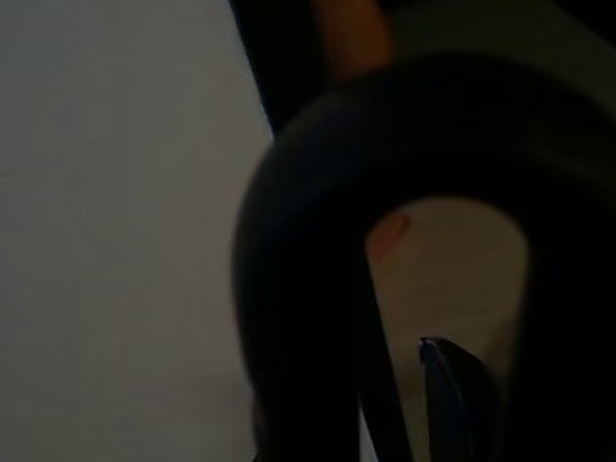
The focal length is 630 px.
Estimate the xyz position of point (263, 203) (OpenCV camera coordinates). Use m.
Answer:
(-0.004, -0.002, 0.052)

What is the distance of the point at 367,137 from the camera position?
1.71 inches

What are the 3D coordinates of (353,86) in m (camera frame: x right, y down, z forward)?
(0.003, -0.011, 0.048)

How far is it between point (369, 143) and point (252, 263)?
0.59 inches

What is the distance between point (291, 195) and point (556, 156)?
0.065 feet

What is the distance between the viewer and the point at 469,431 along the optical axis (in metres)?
0.085

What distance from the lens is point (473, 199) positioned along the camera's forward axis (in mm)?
49

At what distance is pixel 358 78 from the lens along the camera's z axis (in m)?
0.051

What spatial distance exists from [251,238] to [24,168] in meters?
0.268

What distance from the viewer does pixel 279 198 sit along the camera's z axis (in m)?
0.049

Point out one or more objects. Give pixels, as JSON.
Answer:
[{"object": "dustpan handle", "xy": [453, 297]}]

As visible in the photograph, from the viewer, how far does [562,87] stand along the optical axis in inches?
2.11

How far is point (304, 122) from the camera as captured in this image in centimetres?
5.2

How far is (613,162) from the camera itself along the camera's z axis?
0.049 m
